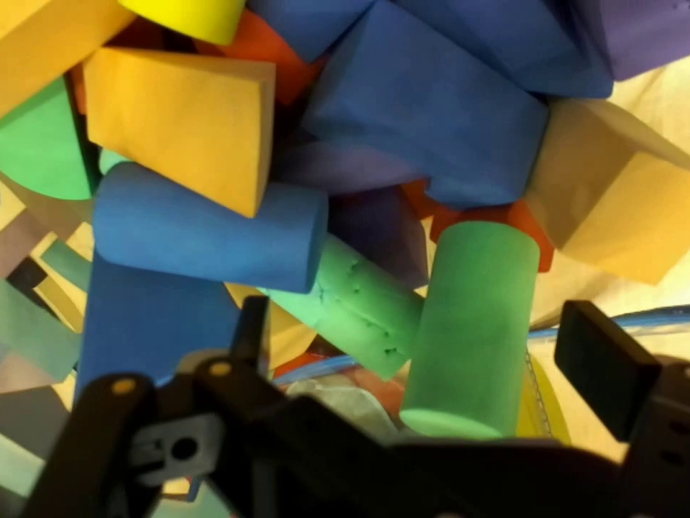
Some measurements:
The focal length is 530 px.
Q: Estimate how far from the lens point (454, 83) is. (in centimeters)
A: 17.8
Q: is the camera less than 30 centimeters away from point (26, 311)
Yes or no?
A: Yes.
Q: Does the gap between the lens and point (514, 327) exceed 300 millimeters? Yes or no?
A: No.
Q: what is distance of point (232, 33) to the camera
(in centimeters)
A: 17.6
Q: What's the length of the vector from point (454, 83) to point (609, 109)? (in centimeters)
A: 5.8
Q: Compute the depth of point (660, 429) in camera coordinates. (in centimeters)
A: 9.3
